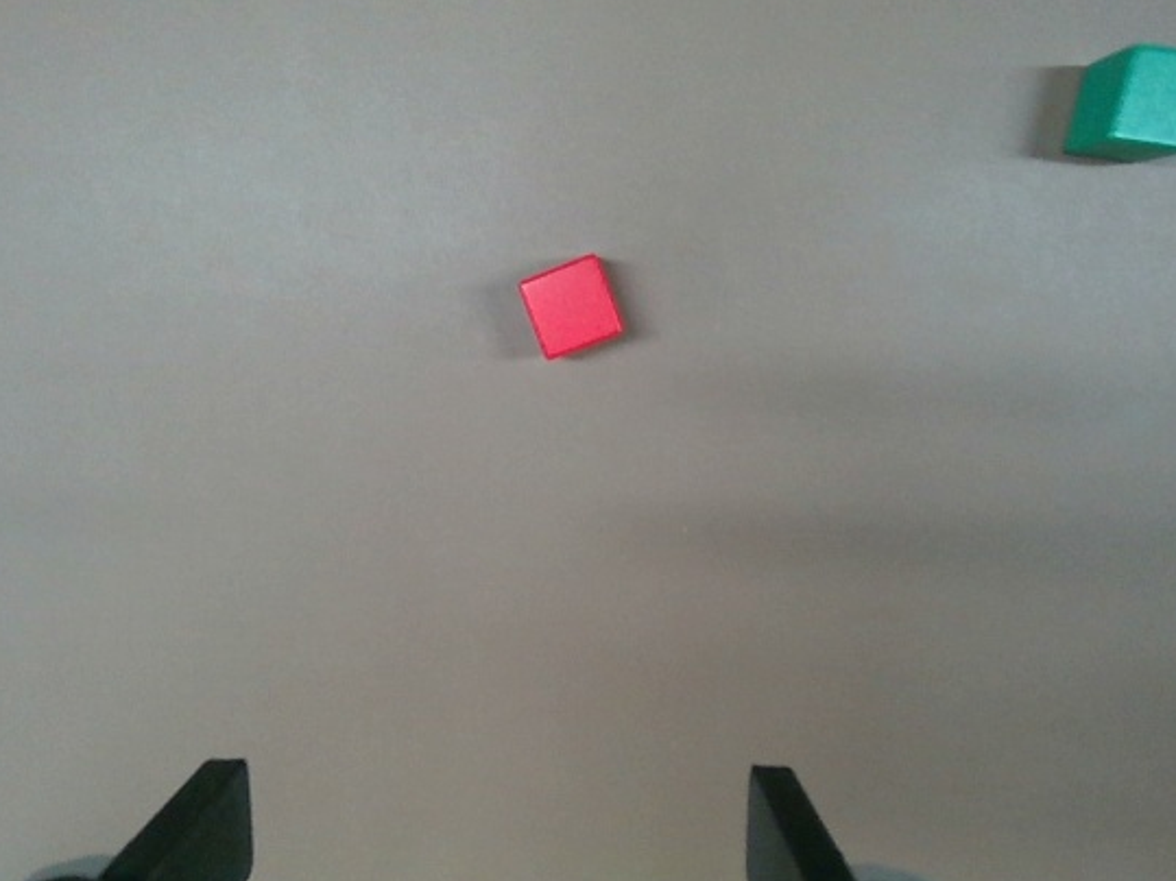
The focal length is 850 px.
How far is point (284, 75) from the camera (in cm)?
51.9
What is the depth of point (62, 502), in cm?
59.4
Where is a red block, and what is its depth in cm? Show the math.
Position in the image: (574, 315)
Opposite edges: (556, 266), (587, 347)
Apparent span = sqrt((587 - 556)**2 + (347 - 266)**2) = 87 px
Actual span ~ 5.0 cm
Distance from the camera = focal length * actual span / apparent span = 850 * 5.0 / 87 = 48.9 cm
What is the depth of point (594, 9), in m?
0.504
